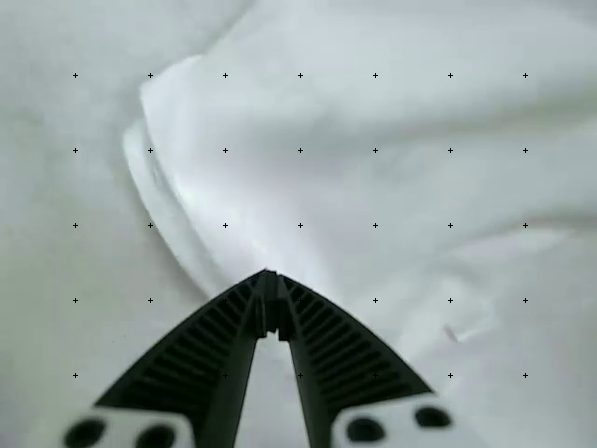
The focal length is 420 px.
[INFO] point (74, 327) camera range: 17.5 cm
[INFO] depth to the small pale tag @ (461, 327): 15.5 cm
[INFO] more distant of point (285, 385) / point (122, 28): Point (285, 385)
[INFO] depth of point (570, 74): 13.4 cm
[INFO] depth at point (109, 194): 16.0 cm
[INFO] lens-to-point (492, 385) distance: 15.8 cm
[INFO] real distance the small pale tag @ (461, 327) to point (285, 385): 7.2 cm
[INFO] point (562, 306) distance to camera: 14.9 cm
